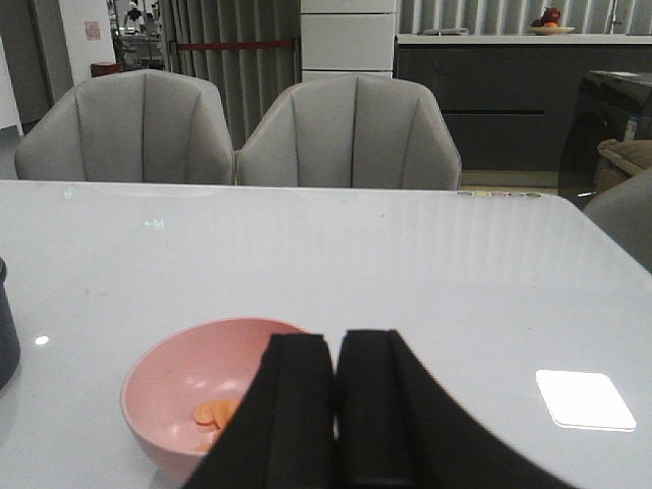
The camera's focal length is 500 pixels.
Looking at the point at x=569, y=239 and the point at x=541, y=291, the camera sits closer to the point at x=541, y=291.
The estimated depth of the point at x=281, y=262 from the camera is 64.2 cm.
The range from the camera to the point at x=614, y=258 is 64.8 cm.
The estimated distance from the point at x=269, y=380 to the point at x=172, y=161 is 120.4 cm.
The actual distance between the point at x=614, y=258 and the point at x=281, y=262 is close to 42.9 cm.
